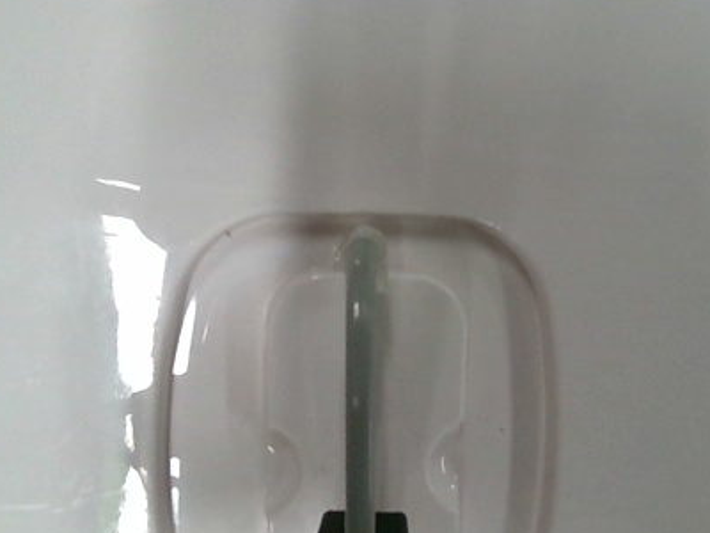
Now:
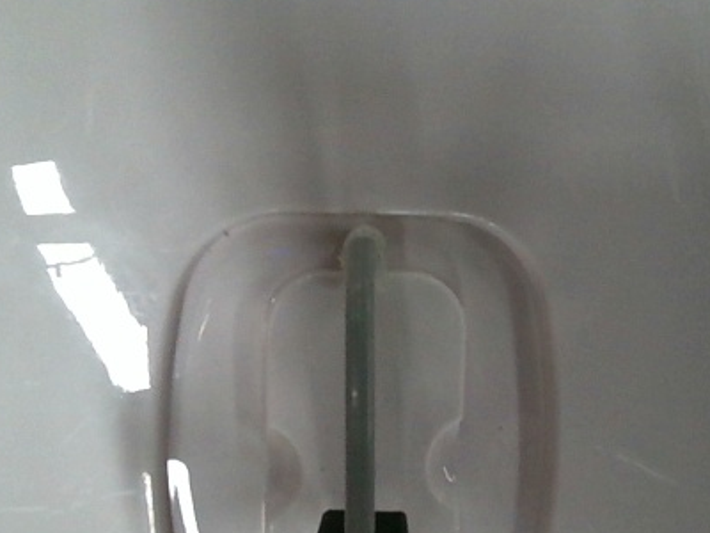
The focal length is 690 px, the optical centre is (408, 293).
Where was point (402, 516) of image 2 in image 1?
on the gripper
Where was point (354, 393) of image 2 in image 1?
moved
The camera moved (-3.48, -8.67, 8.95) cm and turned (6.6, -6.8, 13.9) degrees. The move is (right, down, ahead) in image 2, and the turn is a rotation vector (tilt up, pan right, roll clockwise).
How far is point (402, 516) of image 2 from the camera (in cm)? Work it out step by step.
In image 1: it moves with the camera, so can't triangulate
Estimated depth: about 15.8 cm
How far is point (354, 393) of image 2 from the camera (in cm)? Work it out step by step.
In image 1: it moved, so can't triangulate
Estimated depth: about 15.8 cm
